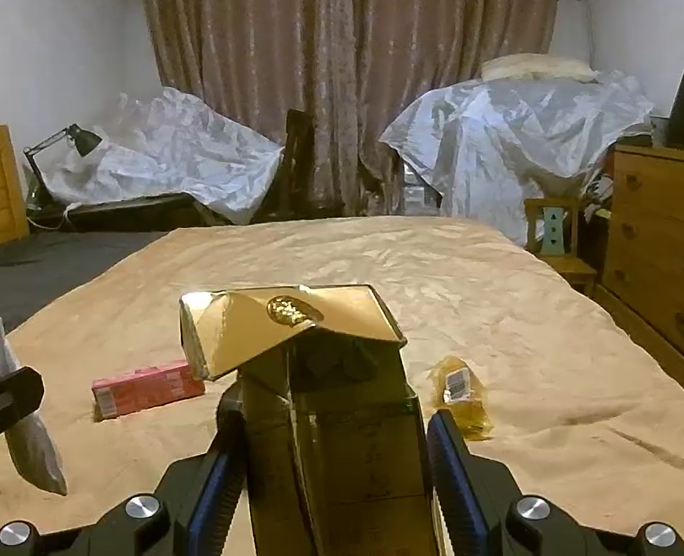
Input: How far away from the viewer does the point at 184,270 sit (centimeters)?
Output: 104.0
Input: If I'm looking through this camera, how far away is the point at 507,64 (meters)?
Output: 2.283
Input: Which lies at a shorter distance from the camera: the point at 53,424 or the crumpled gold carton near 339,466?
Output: crumpled gold carton near 339,466
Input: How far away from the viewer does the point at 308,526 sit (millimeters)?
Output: 91
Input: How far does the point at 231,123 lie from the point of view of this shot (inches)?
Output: 101.1
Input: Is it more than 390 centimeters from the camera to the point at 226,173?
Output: No.
